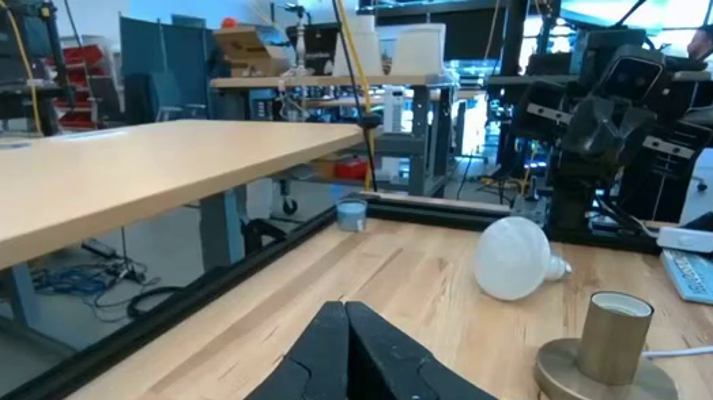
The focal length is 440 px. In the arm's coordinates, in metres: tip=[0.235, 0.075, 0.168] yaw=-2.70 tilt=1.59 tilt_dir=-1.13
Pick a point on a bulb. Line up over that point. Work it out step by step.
Bulb: at (515, 259)
Going straight down, the gripper lands: below the picture
Offset right in the picture ≈ 0.214 m
Offset up in the picture ≈ 0.360 m
Picture right, in the arm's axes = (cos(yaw), sin(yaw)) = (cos(-2.70), sin(-2.70)) = (-0.904, -0.427)
Picture up, in the arm's axes = (-sin(yaw), cos(yaw)) = (0.427, -0.904)
Move = offset right × picture right + offset up × picture up = 0.214 × (-0.904, -0.427) + 0.360 × (0.427, -0.904) = (-0.040, -0.417) m
New position = tip + move = (0.235, 0.075) + (-0.040, -0.417) = (0.195, -0.342) m
Distance to move = √((-0.040)² + (-0.417)²) = 0.419 m
Lined up before the move (within 0.02 m)? 0.419 ≥ 0.02, so no
